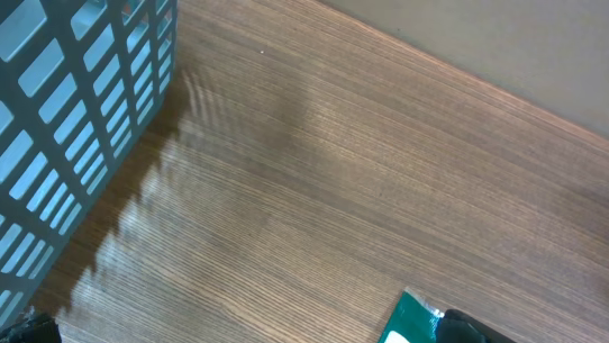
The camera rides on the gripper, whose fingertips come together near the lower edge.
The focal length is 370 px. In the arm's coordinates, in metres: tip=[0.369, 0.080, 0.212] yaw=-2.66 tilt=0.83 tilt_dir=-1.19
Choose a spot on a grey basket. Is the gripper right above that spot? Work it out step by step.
Grey basket: pixel (30, 78)
Spot straight below the gripper: (219, 341)
Gap right in the picture ~ -0.093 m
Gap up in the picture ~ 0.104 m
Picture right, in the arm's axes = (cos(yaw), sin(yaw)) = (cos(-2.66), sin(-2.66)) = (-0.886, -0.463)
Picture up, in the arm's axes = (-sin(yaw), cos(yaw)) = (0.463, -0.886)
Move = gap right * picture right + gap up * picture up = -0.093 * (-0.886, -0.463) + 0.104 * (0.463, -0.886) = (0.131, -0.049) m
Target = tip + move = (0.369, 0.080) + (0.131, -0.049) = (0.500, 0.031) m
Distance to move = sqrt(0.131**2 + (-0.049)**2) = 0.140 m
Lined up (within 0.02 m)? 0.140 >= 0.02, so no
